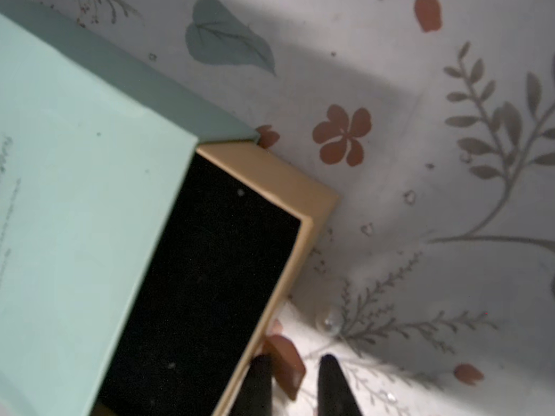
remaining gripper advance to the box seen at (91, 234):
10 millimetres
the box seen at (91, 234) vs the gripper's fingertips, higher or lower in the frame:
higher
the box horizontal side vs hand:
left
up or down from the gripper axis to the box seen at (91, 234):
up
